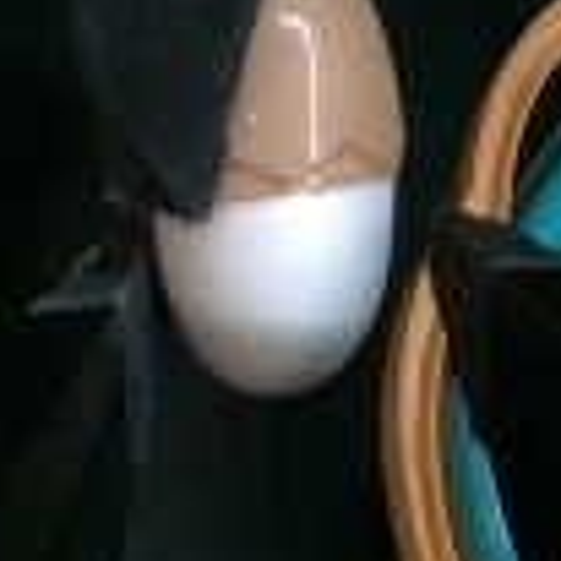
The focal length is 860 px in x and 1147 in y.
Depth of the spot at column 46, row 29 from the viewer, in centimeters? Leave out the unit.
30.5
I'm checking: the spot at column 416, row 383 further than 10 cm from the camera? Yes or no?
Yes.
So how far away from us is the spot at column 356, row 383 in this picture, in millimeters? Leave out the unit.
308
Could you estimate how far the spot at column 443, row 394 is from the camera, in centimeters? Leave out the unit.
18.6
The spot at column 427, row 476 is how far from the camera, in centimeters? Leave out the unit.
18.5
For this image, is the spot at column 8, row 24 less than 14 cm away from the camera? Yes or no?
No.
